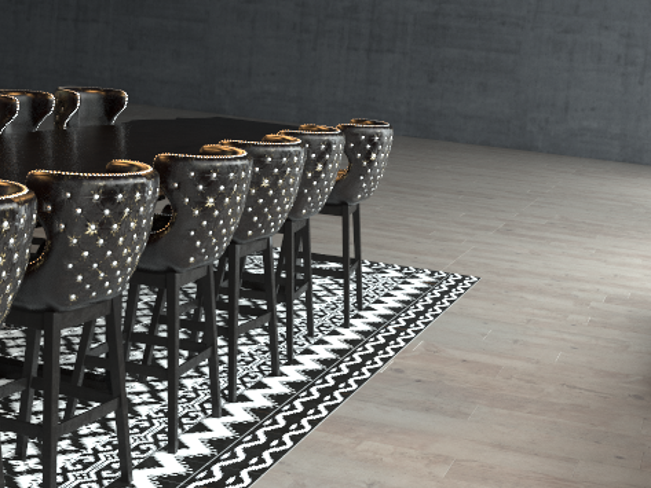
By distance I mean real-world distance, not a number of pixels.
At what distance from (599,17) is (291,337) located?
41.7 ft

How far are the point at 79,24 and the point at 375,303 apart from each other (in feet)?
45.9

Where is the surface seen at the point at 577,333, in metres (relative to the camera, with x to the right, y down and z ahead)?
(1.43, 0.51, 6.93)

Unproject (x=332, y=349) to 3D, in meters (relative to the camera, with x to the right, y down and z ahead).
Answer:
(0.04, 0.52, 6.13)

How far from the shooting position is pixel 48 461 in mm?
3835

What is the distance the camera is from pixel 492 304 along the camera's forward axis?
7.48 metres

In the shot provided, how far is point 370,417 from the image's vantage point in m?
5.17

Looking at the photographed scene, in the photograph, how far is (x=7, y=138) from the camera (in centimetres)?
587

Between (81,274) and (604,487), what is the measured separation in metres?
2.12

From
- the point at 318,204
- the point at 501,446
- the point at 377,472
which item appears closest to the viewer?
the point at 377,472

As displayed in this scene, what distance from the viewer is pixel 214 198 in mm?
4432

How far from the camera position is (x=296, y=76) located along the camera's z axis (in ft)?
62.0

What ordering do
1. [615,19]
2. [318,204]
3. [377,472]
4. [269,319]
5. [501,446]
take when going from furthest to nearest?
[615,19] > [318,204] > [269,319] > [501,446] > [377,472]

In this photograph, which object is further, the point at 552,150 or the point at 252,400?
the point at 552,150

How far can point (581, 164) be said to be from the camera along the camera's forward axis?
16.7 metres

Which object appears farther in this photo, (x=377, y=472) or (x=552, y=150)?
(x=552, y=150)

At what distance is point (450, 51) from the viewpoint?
59.3 ft

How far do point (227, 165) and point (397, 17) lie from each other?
561 inches

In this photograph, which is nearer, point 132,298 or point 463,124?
point 132,298

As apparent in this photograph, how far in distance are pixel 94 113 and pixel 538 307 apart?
9.61ft

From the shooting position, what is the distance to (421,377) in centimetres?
581

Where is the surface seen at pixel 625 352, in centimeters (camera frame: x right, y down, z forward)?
(162, 59, 659)

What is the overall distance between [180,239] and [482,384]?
6.42 ft
